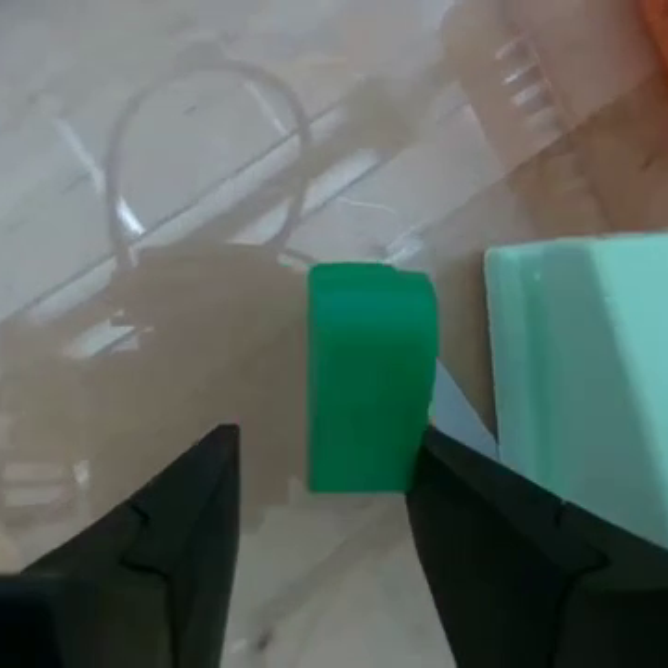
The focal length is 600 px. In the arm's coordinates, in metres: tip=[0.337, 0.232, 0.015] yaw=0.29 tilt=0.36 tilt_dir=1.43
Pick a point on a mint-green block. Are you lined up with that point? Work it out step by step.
Mint-green block: at (648, 399)
Going straight down, the gripper lands at: (318, 445)
Offset right in the image: about 0.045 m
Offset up in the image: about 0.011 m
Image right, in the arm's axes = (cos(yaw), sin(yaw)) = (cos(0.29), sin(0.29)) = (0.958, 0.286)
Image up, in the arm's axes = (-sin(yaw), cos(yaw)) = (-0.286, 0.958)
Move = offset right * image right + offset up * image up = 0.045 * (0.958, 0.286) + 0.011 * (-0.286, 0.958) = (0.040, 0.023) m
Target = tip + move = (0.337, 0.232) + (0.040, 0.023) = (0.377, 0.255) m
Distance to move = sqrt(0.040^2 + 0.023^2) = 0.046 m
Lined up (within 0.02 m)? 0.046 >= 0.02, so no
